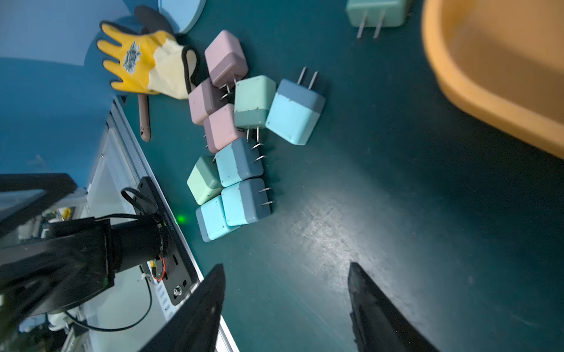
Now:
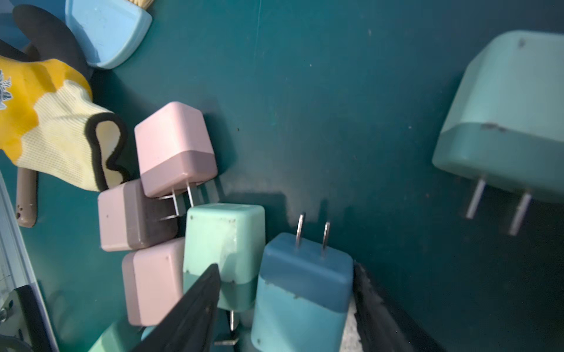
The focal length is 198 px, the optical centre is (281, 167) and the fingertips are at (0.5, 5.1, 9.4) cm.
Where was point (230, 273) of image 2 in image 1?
[256, 104]
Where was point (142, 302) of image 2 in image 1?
[215, 137]
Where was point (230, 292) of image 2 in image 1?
[257, 113]
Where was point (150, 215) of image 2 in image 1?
[215, 96]
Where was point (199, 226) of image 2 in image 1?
[241, 87]
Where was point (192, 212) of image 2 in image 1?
[238, 82]
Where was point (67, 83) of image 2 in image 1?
[167, 40]
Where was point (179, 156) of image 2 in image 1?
[227, 56]
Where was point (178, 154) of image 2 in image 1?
[226, 55]
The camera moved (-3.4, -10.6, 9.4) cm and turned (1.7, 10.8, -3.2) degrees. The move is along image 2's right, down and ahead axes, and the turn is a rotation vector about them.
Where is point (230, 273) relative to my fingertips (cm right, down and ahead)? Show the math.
Same point in image 1: (256, 104)
Lens distortion: small, but non-square pixels can throw off triangulation
Estimated depth ≈ 9.8 cm
Right of the camera ≈ -2.5 cm
Down from the camera ≈ 4.9 cm
From the fingertips = (right, down, depth) − fingertips = (-2.5, 4.9, 9.8) − (0.5, 5.1, 9.4) = (-3.0, -0.2, 0.4) cm
Would closing now pinch that exact spot? maybe
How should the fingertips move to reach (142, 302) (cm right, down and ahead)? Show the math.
Same point in image 1: (215, 137)
Lens distortion: small
With the camera's turn undone = (215, 137) rotated by (-1.7, -10.8, 3.2) degrees = (172, 136)
Disparity in y = 136 − 302 = -166 px
Pixels from centre = 136 − 167 = -31 px
Depth = (focal length × move down − pixels from centre × move ahead) / disparity = (198 × (-10.6) − (-31) × 9.4) / (-166) = (-2098.8 − (-291.4)) / (-166) = -1807.4 / (-166) = 10.9 cm
Right of the camera ≈ -7.7 cm
Down from the camera ≈ 7.0 cm
From the fingertips = (right, down, depth) − fingertips = (-7.7, 7.0, 10.9) − (0.5, 5.1, 9.4) = (-8.2, 1.9, 1.5) cm
Would closing now pinch that exact spot? no
